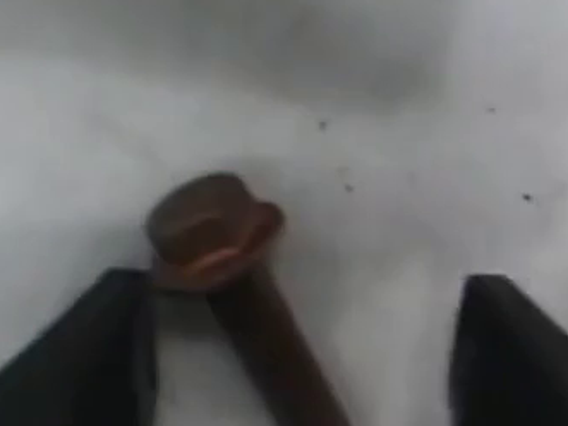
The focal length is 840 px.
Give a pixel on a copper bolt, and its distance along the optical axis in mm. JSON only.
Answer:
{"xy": [268, 358], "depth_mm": 128}

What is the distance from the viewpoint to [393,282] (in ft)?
0.449

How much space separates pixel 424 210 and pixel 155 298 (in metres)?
0.045

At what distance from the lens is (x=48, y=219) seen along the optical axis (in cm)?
11.9

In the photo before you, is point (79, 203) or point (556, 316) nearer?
point (79, 203)

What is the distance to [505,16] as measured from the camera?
0.442ft

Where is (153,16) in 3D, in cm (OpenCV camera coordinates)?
(-1.9, -2.8, 11.8)

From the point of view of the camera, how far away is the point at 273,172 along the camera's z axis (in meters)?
0.128

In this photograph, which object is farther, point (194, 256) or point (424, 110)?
point (424, 110)

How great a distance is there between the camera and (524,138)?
139mm

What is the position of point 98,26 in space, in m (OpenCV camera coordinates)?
(-0.026, -0.026, 0.116)

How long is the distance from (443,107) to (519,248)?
1.09 inches

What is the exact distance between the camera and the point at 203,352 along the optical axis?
5.05 inches

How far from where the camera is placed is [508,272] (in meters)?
0.143

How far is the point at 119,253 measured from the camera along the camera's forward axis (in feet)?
0.403

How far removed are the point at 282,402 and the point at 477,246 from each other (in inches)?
1.58

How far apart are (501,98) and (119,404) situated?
0.249 ft
